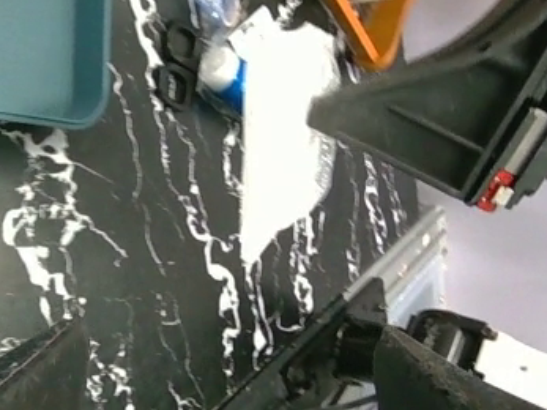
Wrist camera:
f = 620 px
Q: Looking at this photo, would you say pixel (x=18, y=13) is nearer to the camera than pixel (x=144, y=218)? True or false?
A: True
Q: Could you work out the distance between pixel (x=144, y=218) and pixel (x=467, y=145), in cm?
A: ~22.1 centimeters
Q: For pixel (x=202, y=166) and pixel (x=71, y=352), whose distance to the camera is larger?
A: Pixel (x=202, y=166)
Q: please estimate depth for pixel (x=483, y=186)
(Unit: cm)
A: ~28.0 centimeters
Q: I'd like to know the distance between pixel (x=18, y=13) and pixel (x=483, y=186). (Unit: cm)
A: ~25.5 centimeters
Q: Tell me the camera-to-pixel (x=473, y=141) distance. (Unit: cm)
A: ~28.6 centimeters
